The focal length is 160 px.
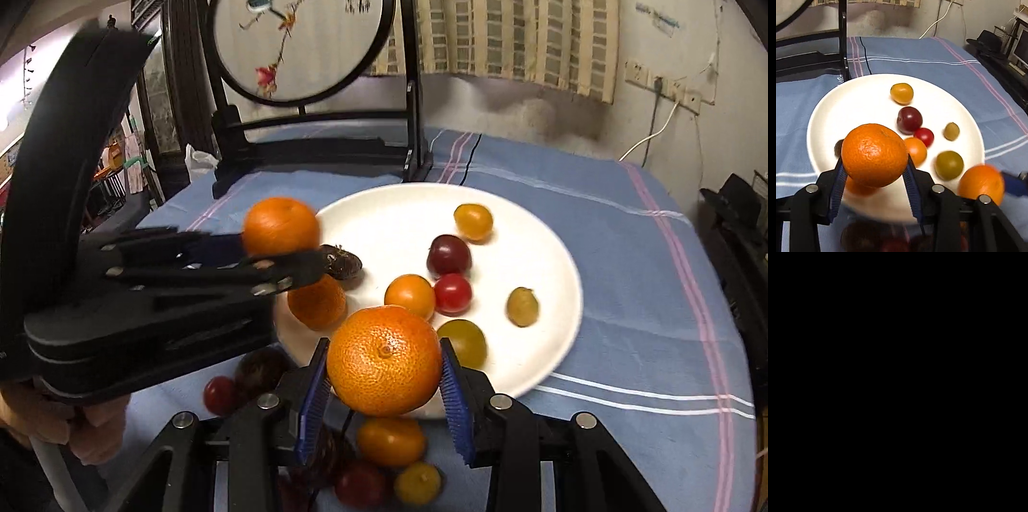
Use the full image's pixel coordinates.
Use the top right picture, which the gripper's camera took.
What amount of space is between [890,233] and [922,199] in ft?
0.384

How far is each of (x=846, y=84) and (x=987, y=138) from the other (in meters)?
0.283

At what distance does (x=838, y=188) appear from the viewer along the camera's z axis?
8.4cm

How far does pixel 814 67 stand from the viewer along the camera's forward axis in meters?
0.282

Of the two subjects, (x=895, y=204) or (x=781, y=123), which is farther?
(x=781, y=123)

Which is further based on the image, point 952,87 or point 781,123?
point 952,87

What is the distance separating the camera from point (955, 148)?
0.809 ft

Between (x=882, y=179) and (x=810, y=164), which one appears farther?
(x=810, y=164)

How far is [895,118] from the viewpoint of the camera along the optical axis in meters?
0.266

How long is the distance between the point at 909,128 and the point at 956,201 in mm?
163

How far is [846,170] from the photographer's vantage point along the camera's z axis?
0.306 ft

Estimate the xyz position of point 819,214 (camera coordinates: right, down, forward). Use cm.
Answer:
(-3.5, 4.2, 5.9)

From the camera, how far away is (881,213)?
0.144 metres

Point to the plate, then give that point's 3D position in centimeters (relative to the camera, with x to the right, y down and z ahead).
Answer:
(851, 108), at (-8.3, -2.8, 25.4)

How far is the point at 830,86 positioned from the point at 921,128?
206mm

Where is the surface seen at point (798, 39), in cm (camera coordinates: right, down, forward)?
(-19.0, -16.5, 22.6)

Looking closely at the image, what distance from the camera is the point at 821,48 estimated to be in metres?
0.392

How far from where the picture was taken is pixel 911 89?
0.278 metres
